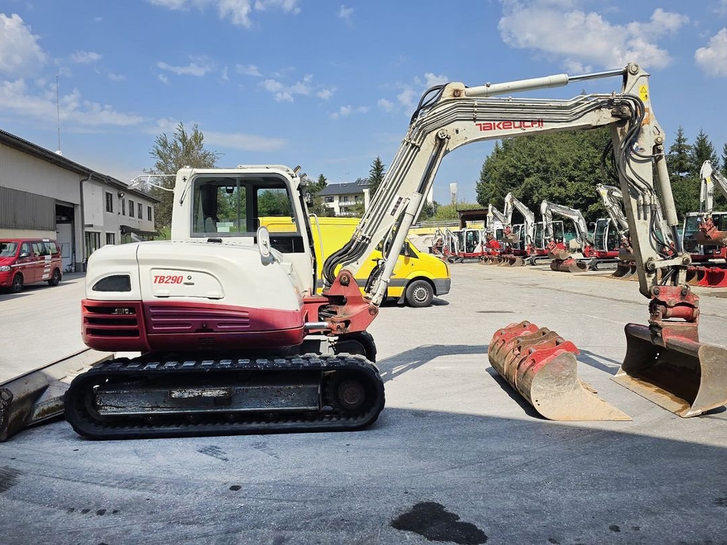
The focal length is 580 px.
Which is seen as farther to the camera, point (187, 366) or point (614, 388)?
point (614, 388)

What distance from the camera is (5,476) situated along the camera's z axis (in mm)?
4643

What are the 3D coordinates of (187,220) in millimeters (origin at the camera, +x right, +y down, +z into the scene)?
(-2012, -597, 6715)

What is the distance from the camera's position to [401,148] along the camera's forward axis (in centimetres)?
700

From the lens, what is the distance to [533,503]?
3.96 metres

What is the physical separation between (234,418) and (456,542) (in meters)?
2.80

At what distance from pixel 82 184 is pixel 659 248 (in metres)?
39.6

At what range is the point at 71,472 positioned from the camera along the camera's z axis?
4685 mm

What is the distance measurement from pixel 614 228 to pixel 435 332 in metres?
24.6

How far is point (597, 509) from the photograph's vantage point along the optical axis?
384cm

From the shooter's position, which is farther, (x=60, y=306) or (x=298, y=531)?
(x=60, y=306)

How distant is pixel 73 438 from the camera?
18.1ft

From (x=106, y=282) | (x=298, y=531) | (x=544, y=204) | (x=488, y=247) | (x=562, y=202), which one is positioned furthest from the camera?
(x=562, y=202)

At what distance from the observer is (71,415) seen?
5.32 m

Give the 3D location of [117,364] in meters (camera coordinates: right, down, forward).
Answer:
(-2.29, 0.86, 5.48)

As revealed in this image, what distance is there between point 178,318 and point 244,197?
79.8 inches

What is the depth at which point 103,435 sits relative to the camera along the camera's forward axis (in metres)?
5.35

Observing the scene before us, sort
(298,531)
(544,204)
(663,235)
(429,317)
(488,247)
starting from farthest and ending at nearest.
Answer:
1. (488,247)
2. (544,204)
3. (429,317)
4. (663,235)
5. (298,531)

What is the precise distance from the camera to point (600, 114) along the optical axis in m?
6.79

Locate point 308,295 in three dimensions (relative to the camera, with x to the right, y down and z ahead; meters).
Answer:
(-0.66, 0.28, 7.11)

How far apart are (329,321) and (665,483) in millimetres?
3493

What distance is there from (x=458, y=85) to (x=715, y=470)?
4.66 meters

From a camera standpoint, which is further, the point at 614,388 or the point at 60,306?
the point at 60,306
